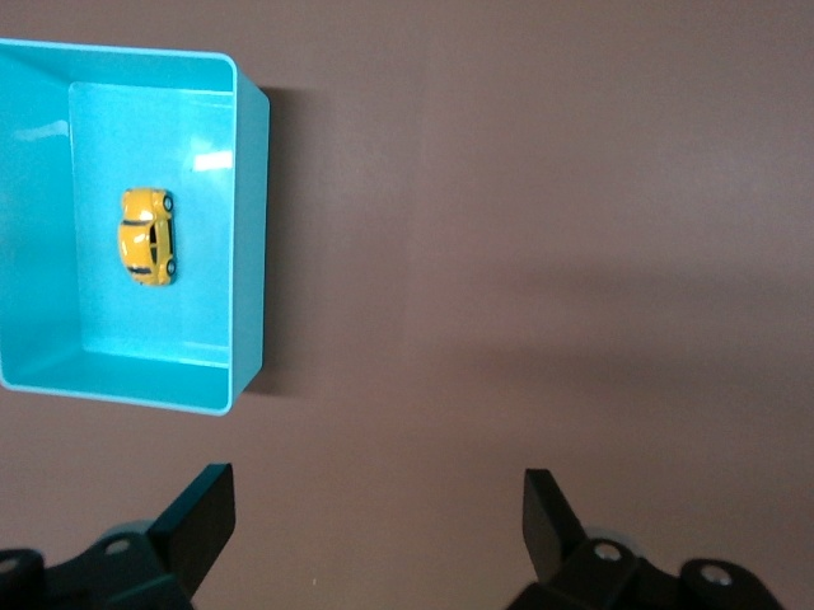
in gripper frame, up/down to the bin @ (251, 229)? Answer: The end-effector-frame vertical offset from the gripper line to the bin @ (251, 229) comes out to 11.4 centimeters up.
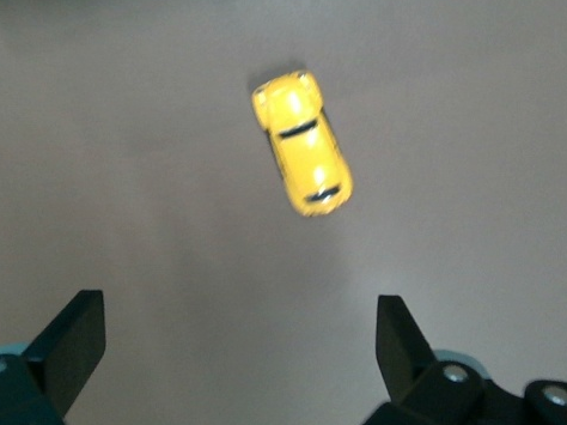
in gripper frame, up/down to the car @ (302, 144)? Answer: The end-effector-frame vertical offset from the gripper line to the car @ (302, 144) comes out to 4.9 centimeters up.
